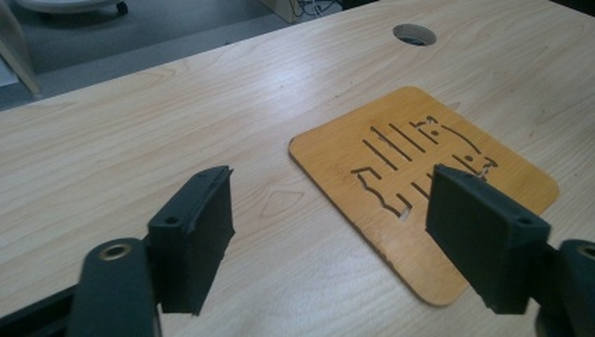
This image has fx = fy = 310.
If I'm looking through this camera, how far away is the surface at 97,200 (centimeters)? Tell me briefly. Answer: The depth of the surface at 97,200 is 18.6 centimeters.
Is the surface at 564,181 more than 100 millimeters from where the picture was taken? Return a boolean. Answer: true
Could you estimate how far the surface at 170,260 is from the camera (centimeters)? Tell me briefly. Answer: The surface at 170,260 sits 6.9 centimeters from the camera.
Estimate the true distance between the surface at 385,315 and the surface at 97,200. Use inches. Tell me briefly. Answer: The distance from the surface at 385,315 to the surface at 97,200 is 7.1 inches.
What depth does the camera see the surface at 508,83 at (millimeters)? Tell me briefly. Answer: From where the picture was taken, the surface at 508,83 is about 290 millimeters away.
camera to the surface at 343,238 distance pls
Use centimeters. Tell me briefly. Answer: The surface at 343,238 appears at a camera distance of 17.9 centimeters.
